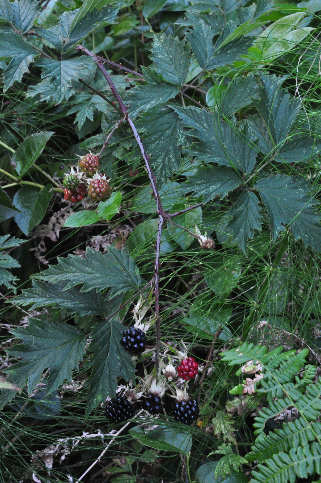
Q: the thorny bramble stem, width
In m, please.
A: 0.004 m.
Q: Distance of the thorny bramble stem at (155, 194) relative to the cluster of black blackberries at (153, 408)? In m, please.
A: 0.160 m.
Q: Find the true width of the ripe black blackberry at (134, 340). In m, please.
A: 0.019 m.
